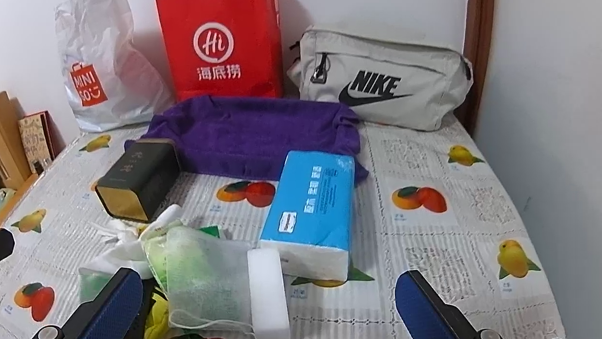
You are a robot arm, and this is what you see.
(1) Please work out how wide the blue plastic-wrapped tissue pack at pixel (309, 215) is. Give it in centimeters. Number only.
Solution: 8.8
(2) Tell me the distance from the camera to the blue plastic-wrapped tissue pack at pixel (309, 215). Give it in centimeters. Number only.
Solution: 30.0
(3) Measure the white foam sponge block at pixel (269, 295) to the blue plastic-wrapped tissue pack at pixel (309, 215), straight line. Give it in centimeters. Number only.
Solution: 9.6
